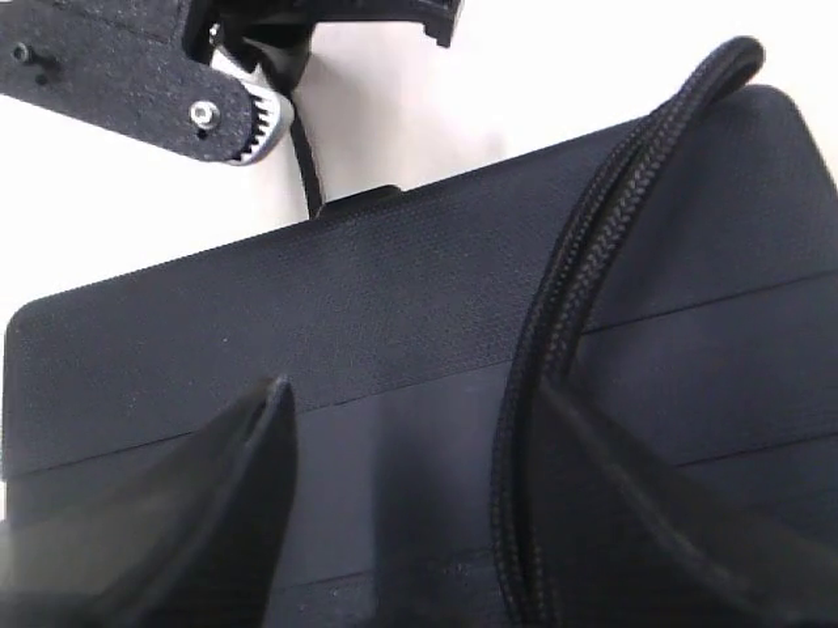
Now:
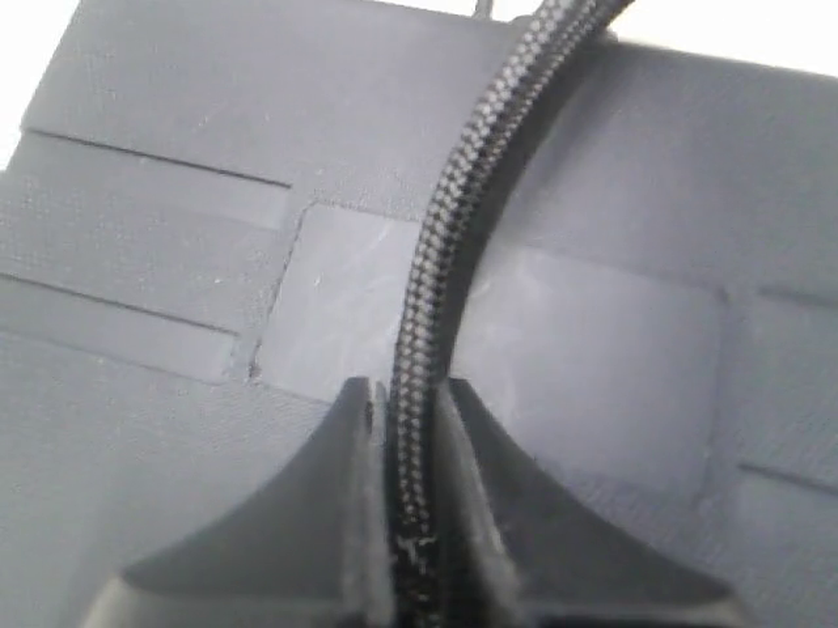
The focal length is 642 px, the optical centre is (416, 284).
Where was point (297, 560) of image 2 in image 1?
on the gripper
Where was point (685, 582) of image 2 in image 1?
on the gripper
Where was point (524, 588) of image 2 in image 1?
on the gripper
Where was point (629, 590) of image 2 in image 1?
on the gripper
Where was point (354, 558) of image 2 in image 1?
on the gripper
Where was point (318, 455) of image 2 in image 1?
on the gripper
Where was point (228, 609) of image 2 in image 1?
on the gripper
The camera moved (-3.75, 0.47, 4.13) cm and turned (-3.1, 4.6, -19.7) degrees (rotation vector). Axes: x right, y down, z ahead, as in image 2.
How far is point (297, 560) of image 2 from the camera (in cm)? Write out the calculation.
Match in image 1: it moves with the camera, so can't triangulate
Estimated depth ≈ 6.0 cm
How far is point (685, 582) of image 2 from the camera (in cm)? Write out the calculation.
Match in image 1: it moves with the camera, so can't triangulate
Estimated depth ≈ 5.6 cm
